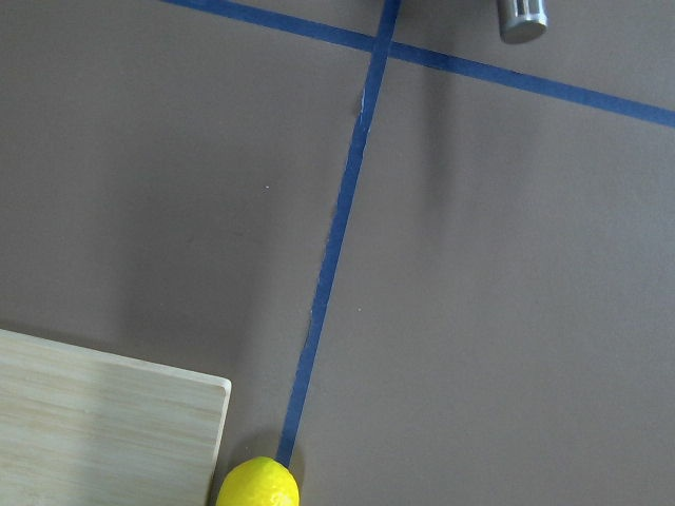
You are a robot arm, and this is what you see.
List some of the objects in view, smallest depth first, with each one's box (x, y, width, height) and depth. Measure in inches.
1. yellow ball: [216, 456, 84, 50]; 12.0 in
2. wooden board: [0, 330, 231, 176]; 12.6 in

